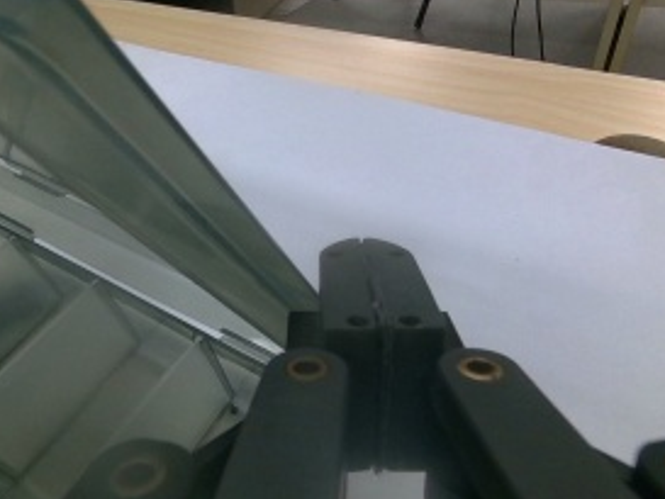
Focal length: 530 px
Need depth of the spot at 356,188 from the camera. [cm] It's about 26.0 centimeters away.
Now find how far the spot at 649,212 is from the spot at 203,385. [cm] It comes to 19.7 centimeters.
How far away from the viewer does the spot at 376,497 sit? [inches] I'd say 6.5 inches.
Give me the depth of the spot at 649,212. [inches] Roughly 9.1 inches from the viewpoint.
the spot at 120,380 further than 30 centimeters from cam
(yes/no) no
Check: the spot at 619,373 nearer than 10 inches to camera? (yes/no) yes
